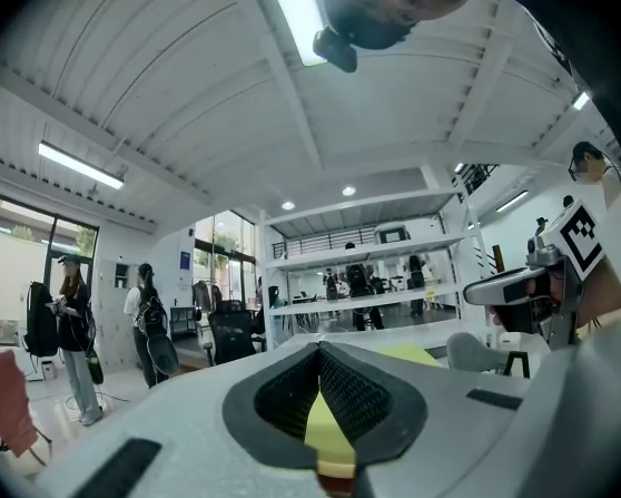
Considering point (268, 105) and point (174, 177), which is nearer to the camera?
point (268, 105)

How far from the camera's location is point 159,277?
9.867 feet

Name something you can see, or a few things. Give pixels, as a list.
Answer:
- yellow cloth (329, 436)

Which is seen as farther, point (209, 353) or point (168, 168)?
point (168, 168)

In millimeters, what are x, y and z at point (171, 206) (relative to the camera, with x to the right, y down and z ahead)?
(-2621, -839, 2670)

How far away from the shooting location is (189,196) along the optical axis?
224.2cm

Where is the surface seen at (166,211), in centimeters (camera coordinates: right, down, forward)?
(-284.5, -79.1, 274.8)

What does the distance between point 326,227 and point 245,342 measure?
1648 mm

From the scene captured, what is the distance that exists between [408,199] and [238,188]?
2402 mm

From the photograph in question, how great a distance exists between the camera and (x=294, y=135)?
70.05 inches

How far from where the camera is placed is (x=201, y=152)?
174.7cm

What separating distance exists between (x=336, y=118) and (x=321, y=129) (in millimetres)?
221

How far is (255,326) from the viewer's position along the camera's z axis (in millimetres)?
2454

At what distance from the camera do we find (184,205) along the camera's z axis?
8.961ft

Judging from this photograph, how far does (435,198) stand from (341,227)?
105.6cm

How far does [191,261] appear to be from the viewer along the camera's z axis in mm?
4009

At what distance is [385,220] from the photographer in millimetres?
1848

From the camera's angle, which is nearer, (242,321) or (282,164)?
(242,321)
